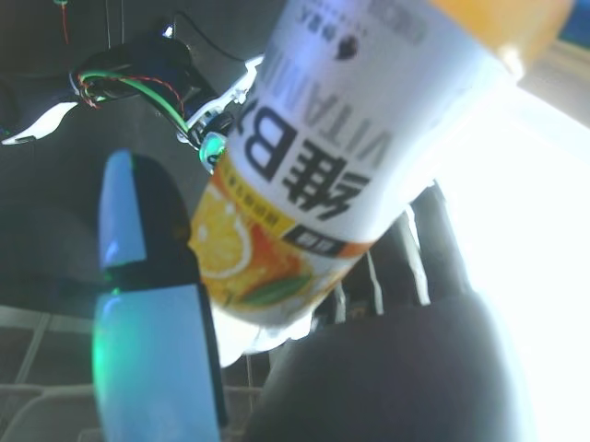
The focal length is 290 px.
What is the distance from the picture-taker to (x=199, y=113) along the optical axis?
0.358 metres

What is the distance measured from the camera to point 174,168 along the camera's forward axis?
577 millimetres

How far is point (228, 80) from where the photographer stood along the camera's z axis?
388 mm
